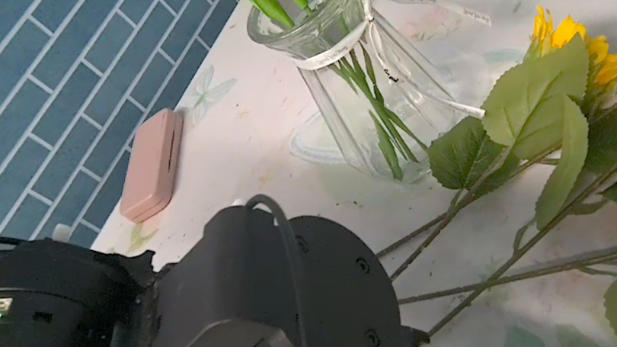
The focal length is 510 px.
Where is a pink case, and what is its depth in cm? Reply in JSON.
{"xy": [155, 143], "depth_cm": 70.4}
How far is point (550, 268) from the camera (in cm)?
36.2
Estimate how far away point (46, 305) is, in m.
0.152
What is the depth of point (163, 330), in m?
0.159
